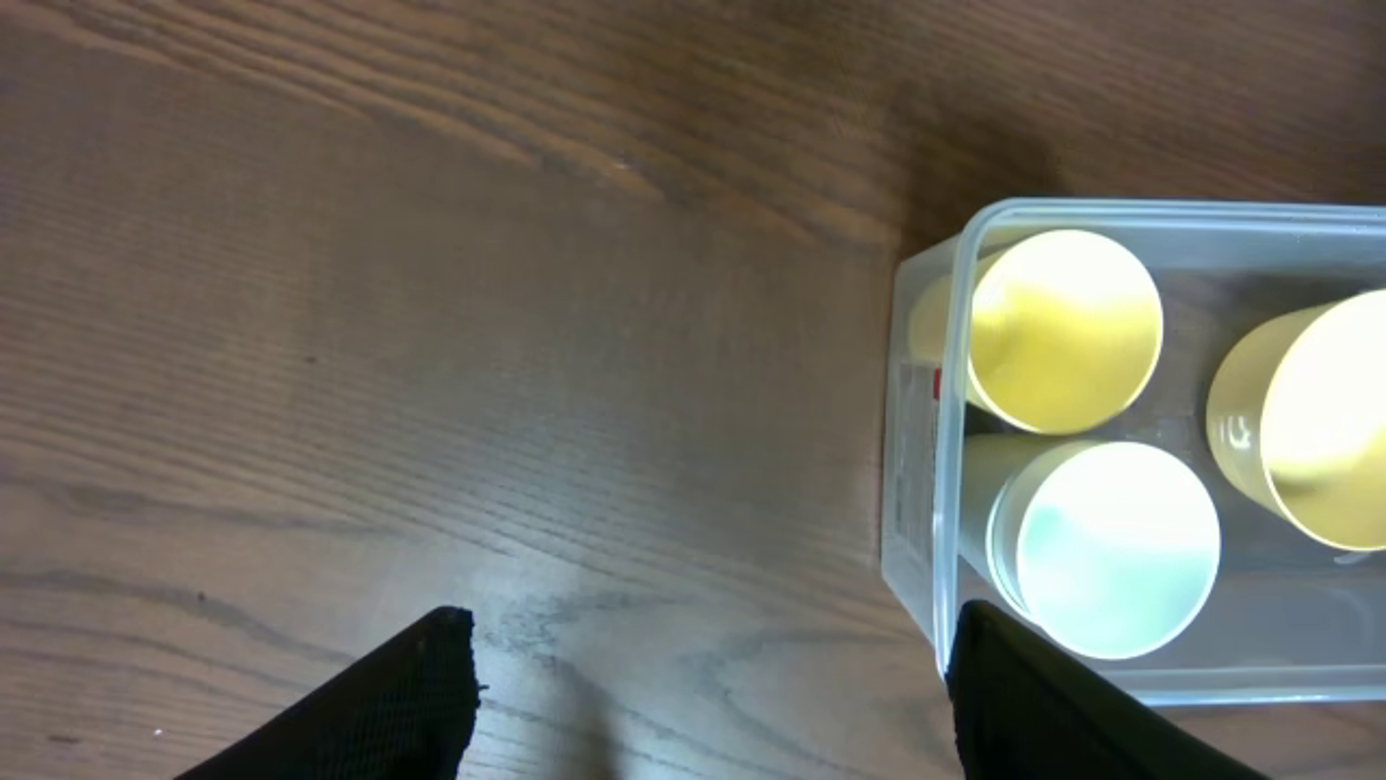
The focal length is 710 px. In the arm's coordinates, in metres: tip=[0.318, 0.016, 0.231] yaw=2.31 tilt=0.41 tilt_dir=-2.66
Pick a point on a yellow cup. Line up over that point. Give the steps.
Yellow cup: pixel (1296, 397)
Spot straight below the gripper: (640, 430)
Error right in the image ≈ 0.291 m
Error up in the image ≈ 0.020 m
Image right, in the arm's axes = (cos(yaw), sin(yaw)) = (cos(2.31), sin(2.31)) = (-0.674, 0.739)
Image up, in the arm's axes = (-sin(yaw), cos(yaw)) = (-0.739, -0.674)
Move = error right × image right + error up × image up = 0.291 × (-0.674, 0.739) + 0.020 × (-0.739, -0.674) = (-0.211, 0.202) m
New position = tip + move = (0.318, 0.016) + (-0.211, 0.202) = (0.107, 0.218) m
Length of the move = √((-0.211)² + 0.202²) = 0.292 m
Lined up to begin with (within 0.02 m)? 0.292 ≥ 0.02, so no
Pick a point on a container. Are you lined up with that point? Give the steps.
Container: pixel (1220, 278)
Spot straight below the gripper: (640, 430)
Error right in the image ≈ 0.294 m
Error up in the image ≈ 0.077 m
Image right, in the arm's axes = (cos(yaw), sin(yaw)) = (cos(2.31), sin(2.31)) = (-0.674, 0.739)
Image up, in the arm's axes = (-sin(yaw), cos(yaw)) = (-0.739, -0.674)
Move = error right × image right + error up × image up = 0.294 × (-0.674, 0.739) + 0.077 × (-0.739, -0.674) = (-0.255, 0.165) m
New position = tip + move = (0.318, 0.016) + (-0.255, 0.165) = (0.063, 0.181) m
Length of the move = √((-0.255)² + 0.165²) = 0.304 m
Lined up (within 0.02 m)? 0.304 ≥ 0.02, so no
